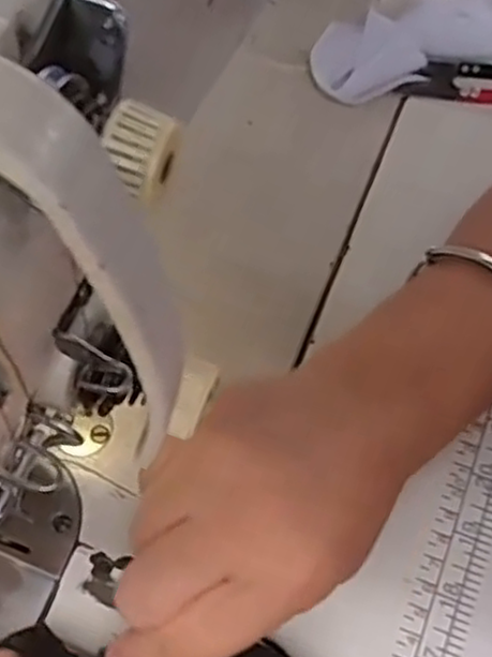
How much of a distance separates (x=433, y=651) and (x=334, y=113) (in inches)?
9.91

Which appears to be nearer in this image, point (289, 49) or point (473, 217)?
point (473, 217)

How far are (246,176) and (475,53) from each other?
13.4 centimetres

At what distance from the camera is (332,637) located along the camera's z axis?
0.284m

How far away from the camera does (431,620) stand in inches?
11.44

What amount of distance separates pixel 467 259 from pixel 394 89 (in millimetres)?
141

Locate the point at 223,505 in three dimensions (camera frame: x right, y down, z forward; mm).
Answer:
(-7, 53, 227)

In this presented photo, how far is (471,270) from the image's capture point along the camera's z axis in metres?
0.294

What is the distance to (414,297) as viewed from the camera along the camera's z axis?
0.977ft

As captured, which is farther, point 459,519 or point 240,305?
point 240,305

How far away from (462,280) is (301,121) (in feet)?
0.459

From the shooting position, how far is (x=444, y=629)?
28.9 centimetres

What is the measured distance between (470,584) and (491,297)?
0.360 feet

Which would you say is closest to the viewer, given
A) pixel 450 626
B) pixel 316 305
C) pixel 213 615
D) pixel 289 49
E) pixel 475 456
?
pixel 213 615

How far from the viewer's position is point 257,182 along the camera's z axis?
37.7 centimetres

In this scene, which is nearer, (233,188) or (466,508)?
(466,508)

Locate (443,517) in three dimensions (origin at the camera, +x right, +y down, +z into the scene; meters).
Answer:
(0.078, 0.075, 0.309)

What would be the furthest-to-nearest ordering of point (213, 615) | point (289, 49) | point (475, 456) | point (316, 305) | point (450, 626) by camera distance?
point (289, 49)
point (316, 305)
point (475, 456)
point (450, 626)
point (213, 615)

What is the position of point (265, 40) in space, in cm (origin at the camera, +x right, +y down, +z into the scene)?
(0.9, -14.1, 38.9)

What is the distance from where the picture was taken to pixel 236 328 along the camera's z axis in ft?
1.116

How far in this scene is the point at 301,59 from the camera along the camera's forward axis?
40.1 cm

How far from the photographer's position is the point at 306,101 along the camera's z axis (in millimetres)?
395

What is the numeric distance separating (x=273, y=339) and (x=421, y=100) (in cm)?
15.2
